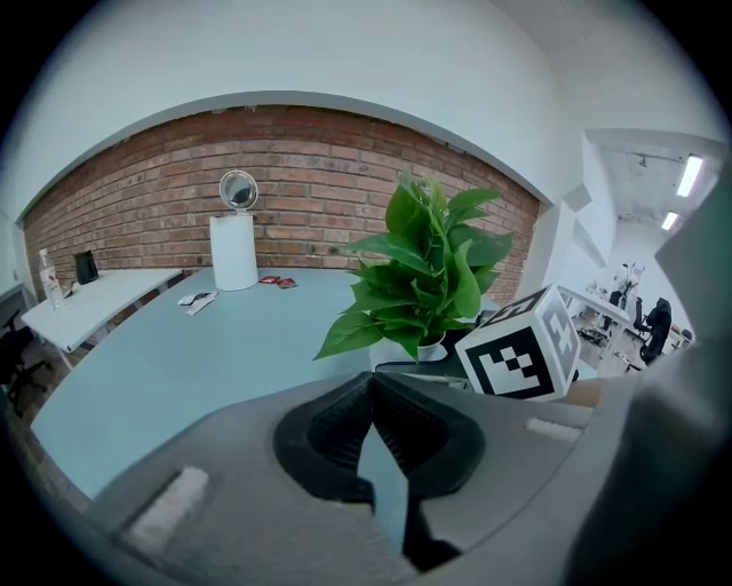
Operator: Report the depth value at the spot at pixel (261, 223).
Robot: Relative to the camera, the spot at pixel (261, 223) sits at a depth of 598 mm.
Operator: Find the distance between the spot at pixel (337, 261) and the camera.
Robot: The distance between the camera and the spot at pixel (337, 261) comes out to 737 mm.
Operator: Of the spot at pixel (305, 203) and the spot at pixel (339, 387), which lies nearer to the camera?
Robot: Between the spot at pixel (305, 203) and the spot at pixel (339, 387), the lens is nearest to the spot at pixel (339, 387).
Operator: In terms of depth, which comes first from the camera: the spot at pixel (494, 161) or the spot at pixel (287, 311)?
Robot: Out of the spot at pixel (494, 161) and the spot at pixel (287, 311), closest to the camera is the spot at pixel (287, 311).
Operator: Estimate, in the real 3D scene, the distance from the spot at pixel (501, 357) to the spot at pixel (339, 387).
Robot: distance from the spot at pixel (501, 357) to the spot at pixel (339, 387) is roughly 127 mm
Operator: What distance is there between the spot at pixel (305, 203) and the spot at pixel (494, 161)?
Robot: The segment joining the spot at pixel (305, 203) and the spot at pixel (494, 161) has a length of 932 mm.
